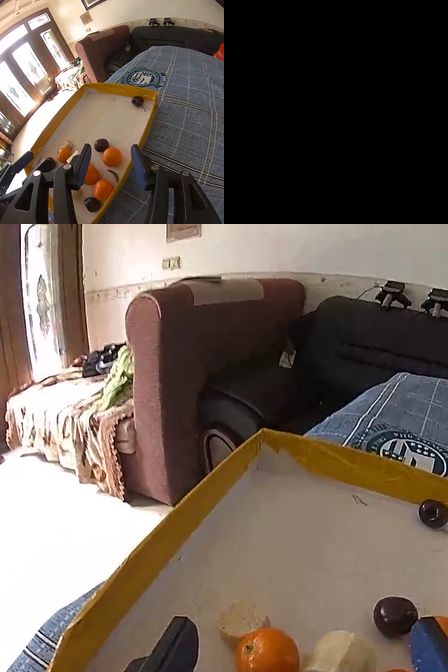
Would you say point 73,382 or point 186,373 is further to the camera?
point 73,382

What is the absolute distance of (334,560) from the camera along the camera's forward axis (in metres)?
0.26

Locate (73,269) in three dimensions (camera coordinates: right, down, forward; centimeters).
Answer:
(-137.5, -160.4, 276.7)

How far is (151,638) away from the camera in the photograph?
0.653ft

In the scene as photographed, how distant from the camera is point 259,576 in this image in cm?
24.4

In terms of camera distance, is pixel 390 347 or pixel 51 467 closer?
pixel 390 347

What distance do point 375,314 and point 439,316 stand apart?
29.6 cm

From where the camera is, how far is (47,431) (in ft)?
6.45

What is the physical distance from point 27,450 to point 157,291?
1.62 m

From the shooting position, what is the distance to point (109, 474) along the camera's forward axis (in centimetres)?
168.0

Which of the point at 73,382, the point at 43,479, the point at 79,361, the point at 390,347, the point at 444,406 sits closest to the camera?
the point at 444,406

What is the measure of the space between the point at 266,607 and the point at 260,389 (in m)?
1.23

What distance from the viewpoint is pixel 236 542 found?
274mm

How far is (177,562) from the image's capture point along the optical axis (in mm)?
251

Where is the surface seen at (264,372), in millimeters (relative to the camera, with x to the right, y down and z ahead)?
(158, -319, 1527)

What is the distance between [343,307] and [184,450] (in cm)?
96.3

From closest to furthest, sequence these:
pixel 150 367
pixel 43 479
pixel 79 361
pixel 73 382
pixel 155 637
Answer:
pixel 155 637 < pixel 150 367 < pixel 43 479 < pixel 73 382 < pixel 79 361

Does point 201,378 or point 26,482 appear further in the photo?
point 26,482

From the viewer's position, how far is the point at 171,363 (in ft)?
4.32

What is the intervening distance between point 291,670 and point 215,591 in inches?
3.32

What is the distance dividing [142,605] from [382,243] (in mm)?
1896

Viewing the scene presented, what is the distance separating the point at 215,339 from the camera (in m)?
1.42

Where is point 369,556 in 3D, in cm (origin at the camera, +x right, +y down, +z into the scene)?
(11.2, 8.3, 25.8)
